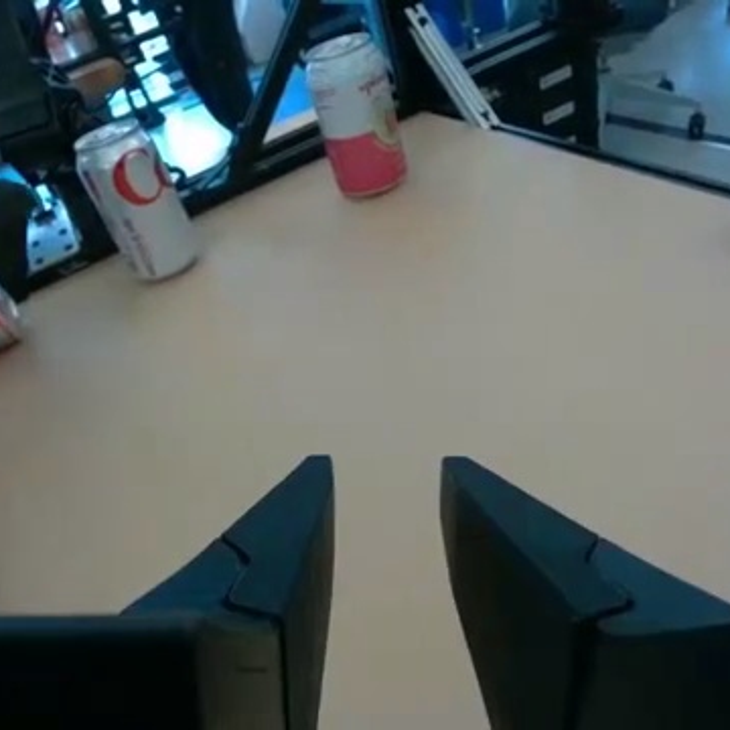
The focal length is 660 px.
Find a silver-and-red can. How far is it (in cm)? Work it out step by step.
Pixel: (118, 159)
Endpoints: (100, 128), (174, 275)
Apparent span = sqrt((174 - 100)^2 + (275 - 128)^2) = 165 px
Real span ≈ 12.8 cm
Depth = focal length * real span / apparent span = 660 * 12.8 / 165 = 51.2 cm
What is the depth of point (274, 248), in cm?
57.7
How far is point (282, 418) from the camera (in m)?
0.395
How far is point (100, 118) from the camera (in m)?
0.578
